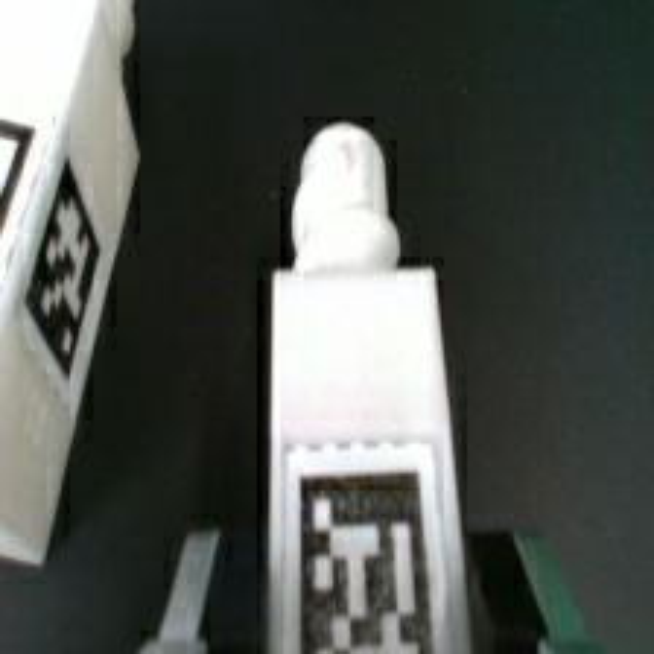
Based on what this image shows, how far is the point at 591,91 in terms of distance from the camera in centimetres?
14.7

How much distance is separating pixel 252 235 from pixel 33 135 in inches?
1.93

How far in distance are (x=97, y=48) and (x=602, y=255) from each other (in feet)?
0.424

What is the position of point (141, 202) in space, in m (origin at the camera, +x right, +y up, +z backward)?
(-0.049, 0.017, -0.119)

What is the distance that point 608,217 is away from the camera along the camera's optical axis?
132 mm

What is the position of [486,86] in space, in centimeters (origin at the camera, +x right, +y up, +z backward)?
(4.8, 4.1, -14.3)

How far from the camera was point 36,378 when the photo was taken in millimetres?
83

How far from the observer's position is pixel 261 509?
0.324ft

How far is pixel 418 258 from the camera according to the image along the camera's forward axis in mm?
122

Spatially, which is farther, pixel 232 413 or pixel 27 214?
pixel 232 413

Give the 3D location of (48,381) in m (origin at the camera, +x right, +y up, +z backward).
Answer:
(-0.053, -0.006, -0.087)

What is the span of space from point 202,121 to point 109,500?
62mm

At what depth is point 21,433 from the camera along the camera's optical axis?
0.079 metres

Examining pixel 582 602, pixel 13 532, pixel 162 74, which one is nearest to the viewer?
pixel 13 532

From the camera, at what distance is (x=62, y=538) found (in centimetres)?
9.3

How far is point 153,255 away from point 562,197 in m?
0.112

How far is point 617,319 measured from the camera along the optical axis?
0.122 meters

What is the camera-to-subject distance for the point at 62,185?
0.088 m

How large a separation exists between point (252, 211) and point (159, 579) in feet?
0.181

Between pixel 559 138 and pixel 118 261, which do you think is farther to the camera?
pixel 559 138

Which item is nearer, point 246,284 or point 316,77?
point 246,284

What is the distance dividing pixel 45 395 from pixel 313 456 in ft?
0.171

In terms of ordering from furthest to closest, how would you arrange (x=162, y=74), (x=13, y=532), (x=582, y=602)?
(x=162, y=74) → (x=582, y=602) → (x=13, y=532)
